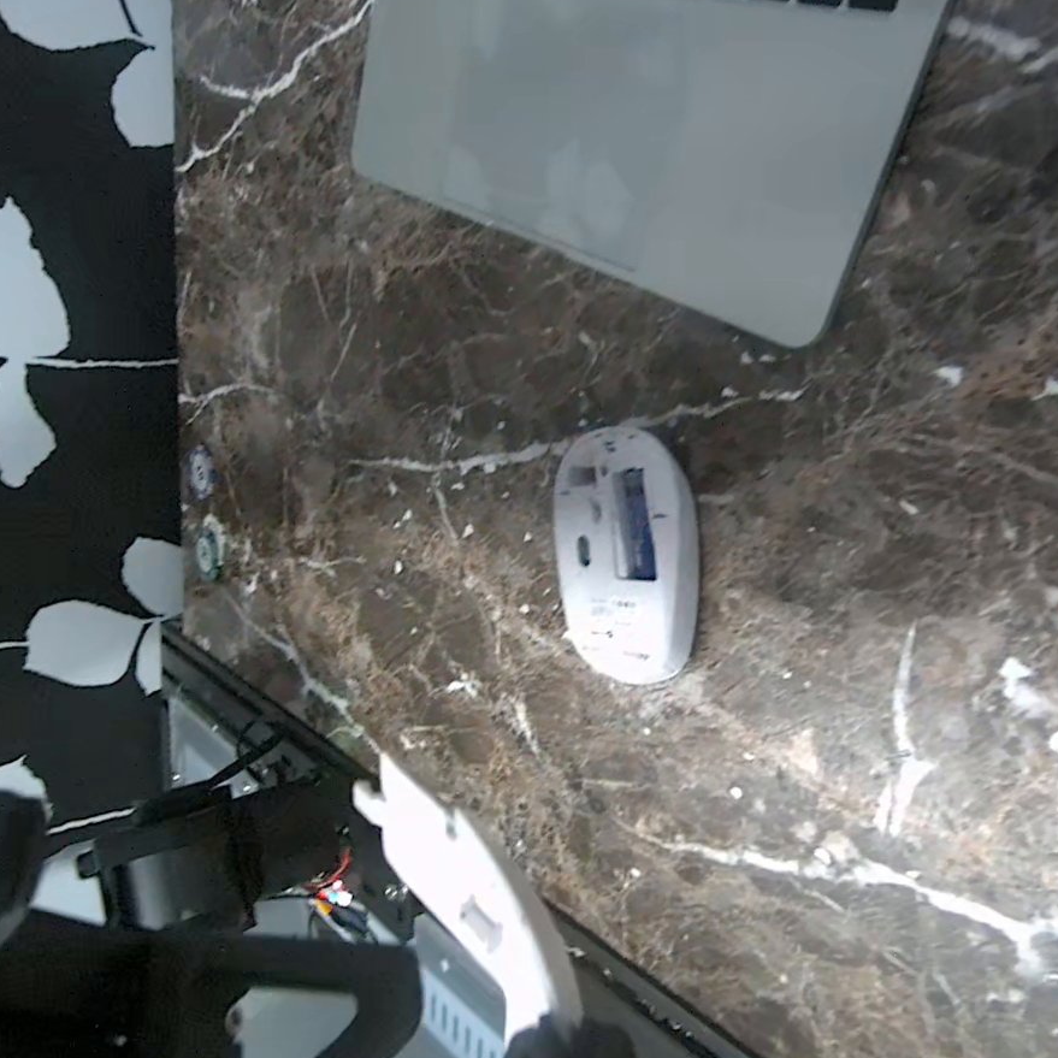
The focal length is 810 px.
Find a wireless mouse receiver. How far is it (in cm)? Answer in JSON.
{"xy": [622, 492], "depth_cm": 31.5}
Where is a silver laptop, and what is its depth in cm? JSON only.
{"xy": [655, 30], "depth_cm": 30.5}
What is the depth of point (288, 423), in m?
0.541
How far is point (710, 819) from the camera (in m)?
0.338
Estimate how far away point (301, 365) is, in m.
0.521
